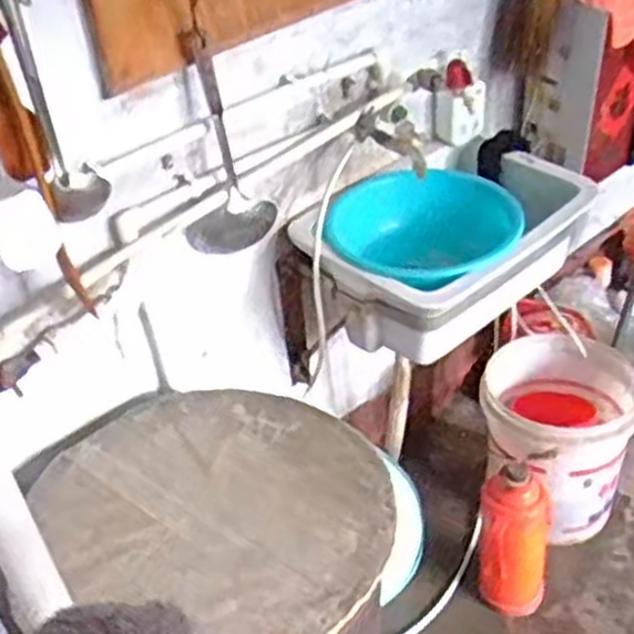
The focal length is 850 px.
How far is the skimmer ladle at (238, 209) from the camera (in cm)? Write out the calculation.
Edges: (195, 0), (201, 253)
Real size ≈ 38.4 cm
Apparent size = sqrt((201 - 195)^2 + (253 - 0)^2) = 253 px
Distance from the camera = focal length * real size / apparent size = 850 * 38.4 / 253 = 129.0 cm
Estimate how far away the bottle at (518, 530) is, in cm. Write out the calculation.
Edges: (517, 462), (511, 616)
Real size ≈ 29.1 cm
Apparent size = sqrt((517 - 511)^2 + (616 - 462)^2) = 154 px
Distance from the camera = focal length * real size / apparent size = 850 * 29.1 / 154 = 160.6 cm
